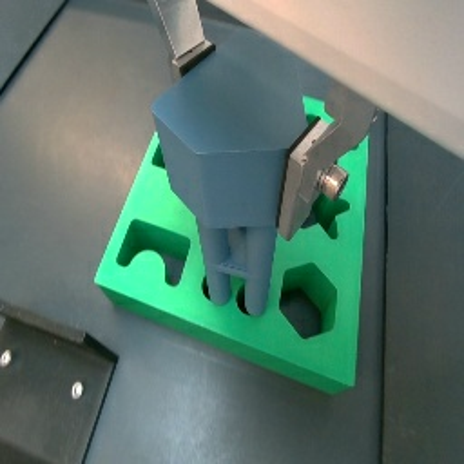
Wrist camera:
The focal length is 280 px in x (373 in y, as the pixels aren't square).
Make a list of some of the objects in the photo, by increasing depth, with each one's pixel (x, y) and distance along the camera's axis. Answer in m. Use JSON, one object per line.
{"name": "green shape sorting board", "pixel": [151, 265], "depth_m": 0.258}
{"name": "black metal bracket", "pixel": [55, 379], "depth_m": 0.265}

